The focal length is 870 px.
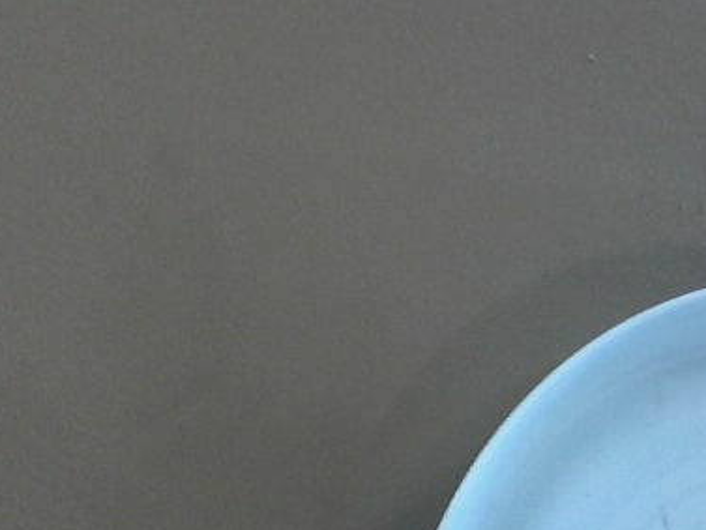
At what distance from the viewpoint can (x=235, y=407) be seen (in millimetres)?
186

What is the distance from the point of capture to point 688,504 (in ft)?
0.623

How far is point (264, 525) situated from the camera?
0.182 metres

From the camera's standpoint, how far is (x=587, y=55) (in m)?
0.212

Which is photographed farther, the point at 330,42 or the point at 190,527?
the point at 330,42

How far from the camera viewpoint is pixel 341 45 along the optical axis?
20.5cm

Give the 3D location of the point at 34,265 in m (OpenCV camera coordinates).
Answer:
(-0.066, 0.000, 0.187)

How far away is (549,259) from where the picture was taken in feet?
0.659

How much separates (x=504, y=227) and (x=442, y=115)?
0.030 m

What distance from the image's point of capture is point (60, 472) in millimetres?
179

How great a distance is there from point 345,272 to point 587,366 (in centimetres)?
5.6

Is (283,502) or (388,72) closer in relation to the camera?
(283,502)

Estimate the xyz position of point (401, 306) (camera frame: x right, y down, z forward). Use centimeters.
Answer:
(1.1, 0.9, 19.5)

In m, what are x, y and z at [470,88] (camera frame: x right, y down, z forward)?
(0.028, -0.042, 0.207)

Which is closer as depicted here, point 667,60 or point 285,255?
point 285,255

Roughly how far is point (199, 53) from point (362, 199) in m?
0.049

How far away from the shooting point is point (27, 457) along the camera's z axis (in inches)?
7.05

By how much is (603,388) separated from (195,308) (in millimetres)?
90

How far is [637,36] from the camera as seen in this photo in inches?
8.47

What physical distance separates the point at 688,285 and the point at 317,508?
101mm

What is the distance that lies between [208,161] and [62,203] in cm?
3.2
